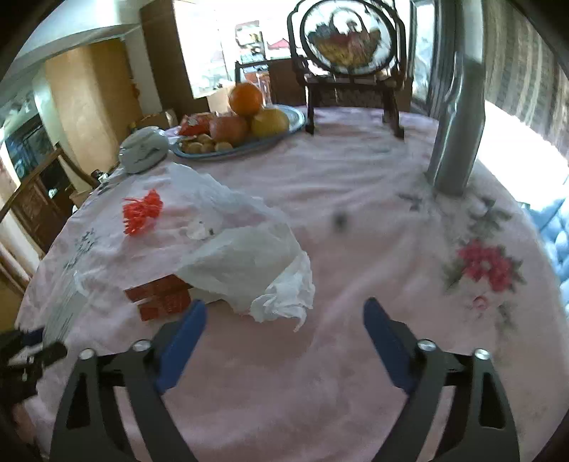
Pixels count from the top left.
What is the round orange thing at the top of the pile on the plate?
An orange fruit, probably an orange.

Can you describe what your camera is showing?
My gripper's fingers reach over a table with a pale floral cloth, where crumpled white tissue and other small items lie in front of a plate of fruit and an ornate dark stand.

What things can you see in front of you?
I can see a plate of fruit, crumpled white tissue, a small red crumpled item, a brown item, a tall silver cylinder and a dark stand holding a round picture, all on a floral tablecloth.

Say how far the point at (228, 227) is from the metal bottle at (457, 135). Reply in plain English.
Best guess: 31.3 centimetres.

